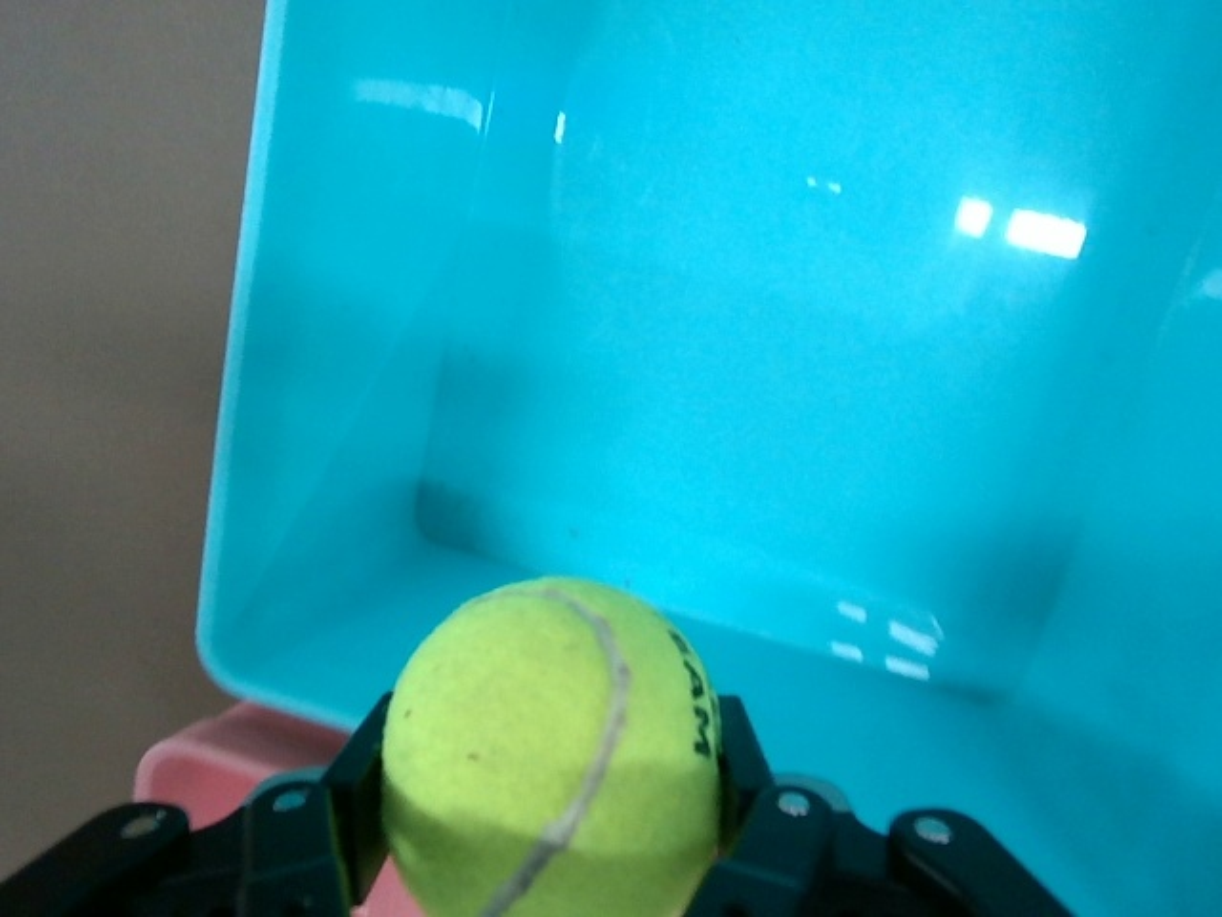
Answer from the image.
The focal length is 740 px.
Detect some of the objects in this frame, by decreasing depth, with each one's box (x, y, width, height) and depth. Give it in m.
blue plastic bin: [199, 0, 1023, 915], 0.242 m
pink plastic bin: [134, 703, 290, 214], 0.180 m

